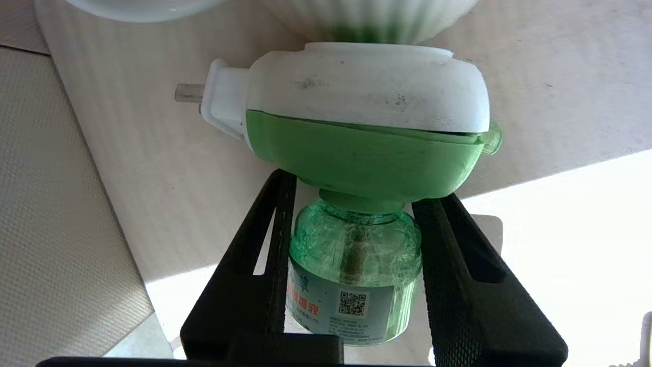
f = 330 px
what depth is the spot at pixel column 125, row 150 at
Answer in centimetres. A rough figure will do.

15 centimetres

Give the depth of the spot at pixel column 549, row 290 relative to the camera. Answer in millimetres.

135 millimetres

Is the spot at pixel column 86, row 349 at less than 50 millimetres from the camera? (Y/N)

N

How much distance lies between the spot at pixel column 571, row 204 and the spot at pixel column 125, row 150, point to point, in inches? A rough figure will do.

7 inches

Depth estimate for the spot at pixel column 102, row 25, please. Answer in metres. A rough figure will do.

0.14 metres

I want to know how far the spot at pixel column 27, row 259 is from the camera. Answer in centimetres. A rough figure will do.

11 centimetres

